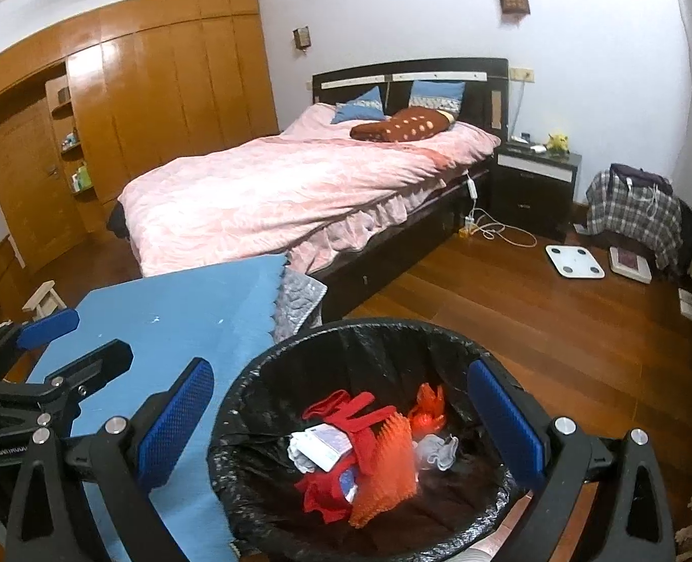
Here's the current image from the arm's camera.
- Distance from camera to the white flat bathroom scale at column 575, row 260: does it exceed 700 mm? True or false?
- True.
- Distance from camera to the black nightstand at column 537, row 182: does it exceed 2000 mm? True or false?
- False.
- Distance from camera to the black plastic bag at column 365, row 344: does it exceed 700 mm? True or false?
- False.
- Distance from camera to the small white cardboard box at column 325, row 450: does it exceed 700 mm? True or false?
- False.
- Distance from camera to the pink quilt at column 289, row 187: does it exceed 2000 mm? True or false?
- False.
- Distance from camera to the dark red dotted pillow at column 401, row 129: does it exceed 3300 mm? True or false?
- False.
